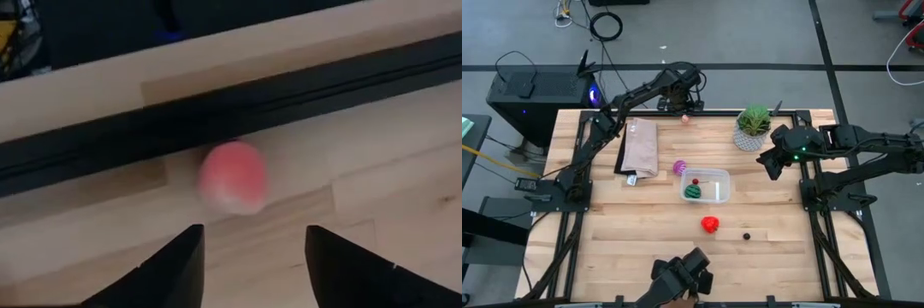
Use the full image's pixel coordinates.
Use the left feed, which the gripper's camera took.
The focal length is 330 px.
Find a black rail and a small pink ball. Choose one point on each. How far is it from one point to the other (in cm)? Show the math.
Black rail: at (224, 112), depth ≈ 13.1 cm
Small pink ball: at (232, 175), depth ≈ 12.4 cm
Difference in the image plane ≈ 2.6 cm
Depth difference = 13.1 − 12.4 = 0.7 cm
Distance = √(difference in the image plane² + depth difference²) = √(2.6² + 0.7²) = 2.7 cm
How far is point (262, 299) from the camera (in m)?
0.17
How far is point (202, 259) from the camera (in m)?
0.10
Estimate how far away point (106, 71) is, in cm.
13.0
